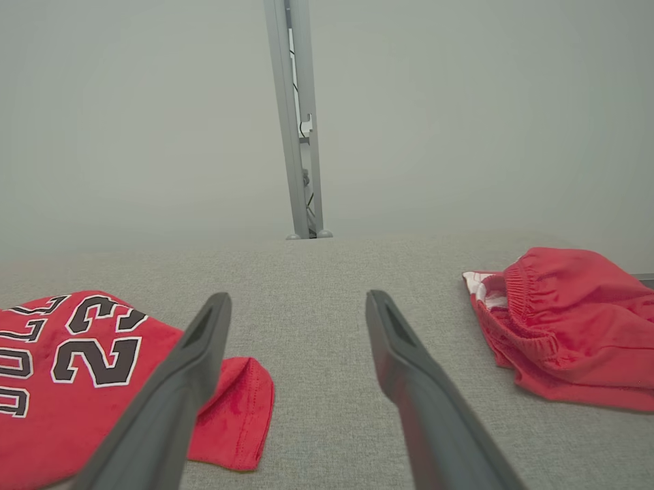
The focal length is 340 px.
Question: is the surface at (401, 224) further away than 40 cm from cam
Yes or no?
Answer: yes

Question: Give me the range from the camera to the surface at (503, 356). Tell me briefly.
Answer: 27.5 cm from the camera.

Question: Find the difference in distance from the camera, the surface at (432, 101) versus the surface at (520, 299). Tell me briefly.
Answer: Close to 40.3 cm.

